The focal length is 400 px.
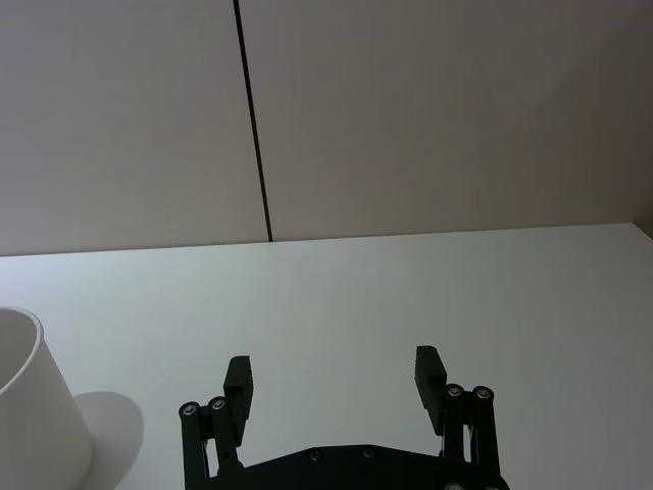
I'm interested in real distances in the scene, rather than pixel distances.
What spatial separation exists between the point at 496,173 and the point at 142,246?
1.394 feet

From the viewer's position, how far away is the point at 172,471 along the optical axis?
29.5 centimetres

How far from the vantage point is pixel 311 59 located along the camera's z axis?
1.199 ft

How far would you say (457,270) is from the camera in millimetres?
445

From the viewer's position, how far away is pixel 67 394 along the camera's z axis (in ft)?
0.864

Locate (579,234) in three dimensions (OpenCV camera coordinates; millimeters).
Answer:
(307, -14, 484)

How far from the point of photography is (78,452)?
0.904 feet

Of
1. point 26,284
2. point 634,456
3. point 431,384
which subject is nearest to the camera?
point 431,384

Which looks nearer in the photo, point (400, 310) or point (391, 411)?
point (391, 411)

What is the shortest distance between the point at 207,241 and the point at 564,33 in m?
0.424

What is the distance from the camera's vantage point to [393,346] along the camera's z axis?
1.223ft

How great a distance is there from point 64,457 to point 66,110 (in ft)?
1.014

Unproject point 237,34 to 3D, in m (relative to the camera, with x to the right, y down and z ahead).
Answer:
(-0.078, -0.185, 0.350)

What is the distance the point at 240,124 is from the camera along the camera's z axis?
401 mm

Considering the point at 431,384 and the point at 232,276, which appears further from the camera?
the point at 232,276

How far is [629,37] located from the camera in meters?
0.360

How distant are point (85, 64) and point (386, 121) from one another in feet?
0.936

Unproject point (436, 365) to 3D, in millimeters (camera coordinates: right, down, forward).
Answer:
(42, 46, 151)

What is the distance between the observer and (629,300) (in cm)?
41.0

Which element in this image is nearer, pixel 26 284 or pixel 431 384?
pixel 431 384

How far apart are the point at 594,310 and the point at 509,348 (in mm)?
109

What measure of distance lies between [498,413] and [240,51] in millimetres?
381

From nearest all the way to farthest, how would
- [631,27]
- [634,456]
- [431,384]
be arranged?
1. [431,384]
2. [634,456]
3. [631,27]
